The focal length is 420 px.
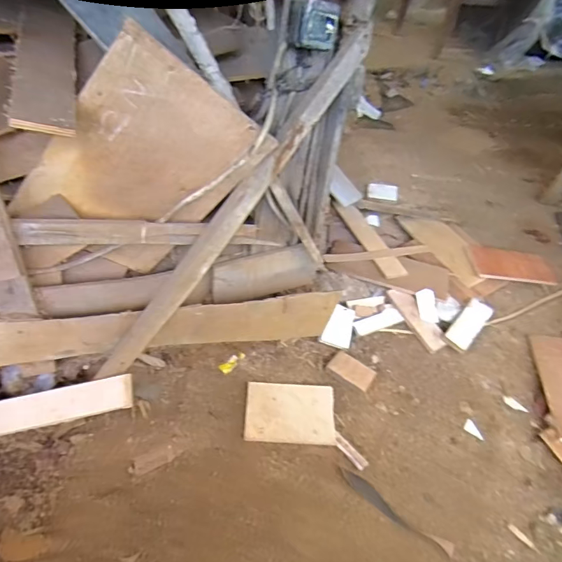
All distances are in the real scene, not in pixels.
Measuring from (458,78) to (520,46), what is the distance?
15.17 inches

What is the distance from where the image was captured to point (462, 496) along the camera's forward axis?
76.8 centimetres

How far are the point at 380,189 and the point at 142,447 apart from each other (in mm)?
1026

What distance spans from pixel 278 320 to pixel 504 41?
225.7 cm

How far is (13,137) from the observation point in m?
0.613

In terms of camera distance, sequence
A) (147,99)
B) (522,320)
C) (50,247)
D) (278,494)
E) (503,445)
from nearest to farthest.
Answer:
(147,99) → (50,247) → (278,494) → (503,445) → (522,320)

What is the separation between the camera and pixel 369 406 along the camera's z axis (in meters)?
0.892

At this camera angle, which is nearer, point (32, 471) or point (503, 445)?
point (32, 471)

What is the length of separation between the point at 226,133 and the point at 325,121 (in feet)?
0.750

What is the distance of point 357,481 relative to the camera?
0.779 metres

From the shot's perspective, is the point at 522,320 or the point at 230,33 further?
the point at 522,320

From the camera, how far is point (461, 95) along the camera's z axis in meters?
2.084

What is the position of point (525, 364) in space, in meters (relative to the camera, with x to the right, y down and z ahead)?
(0.566, 0.192, 0.978)

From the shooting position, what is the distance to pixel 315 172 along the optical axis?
83.8 centimetres

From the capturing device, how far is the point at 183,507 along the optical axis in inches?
28.08

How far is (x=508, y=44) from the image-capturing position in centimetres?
222.5

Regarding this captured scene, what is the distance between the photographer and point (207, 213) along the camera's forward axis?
73.8 cm

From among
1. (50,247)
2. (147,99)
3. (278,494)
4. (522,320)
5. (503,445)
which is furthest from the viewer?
(522,320)

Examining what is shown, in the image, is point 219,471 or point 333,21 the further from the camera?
point 219,471

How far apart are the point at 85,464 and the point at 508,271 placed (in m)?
1.115

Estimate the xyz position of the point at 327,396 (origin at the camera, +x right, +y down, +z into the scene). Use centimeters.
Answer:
(9.8, 24.3, 88.8)

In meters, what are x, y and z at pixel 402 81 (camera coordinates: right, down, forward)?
(0.618, -1.017, 2.155)

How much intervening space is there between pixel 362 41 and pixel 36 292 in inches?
25.83
